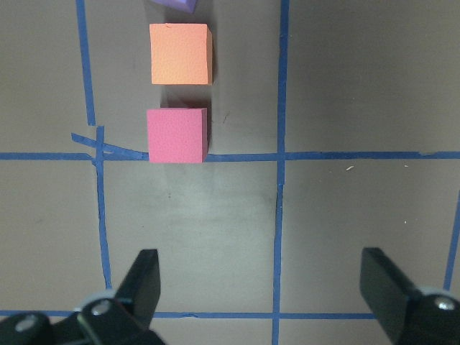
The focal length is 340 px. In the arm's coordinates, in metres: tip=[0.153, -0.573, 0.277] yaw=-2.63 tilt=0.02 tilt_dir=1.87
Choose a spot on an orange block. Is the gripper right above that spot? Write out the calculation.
Orange block: pixel (181, 47)
Going straight down, the gripper lands at: (250, 152)
Error right in the picture ~ -0.071 m
Error up in the picture ~ 0.123 m
Picture right, in the arm's axes = (cos(yaw), sin(yaw)) = (cos(-2.63), sin(-2.63)) = (-0.872, -0.490)
Picture up, in the arm's axes = (-sin(yaw), cos(yaw)) = (0.490, -0.872)
Move = error right * picture right + error up * picture up = -0.071 * (-0.872, -0.490) + 0.123 * (0.490, -0.872) = (0.122, -0.072) m
New position = tip + move = (0.153, -0.573) + (0.122, -0.072) = (0.275, -0.645) m
Length of the move = sqrt(0.122**2 + (-0.072)**2) = 0.142 m
Lined up (within 0.02 m)? 0.142 >= 0.02, so no
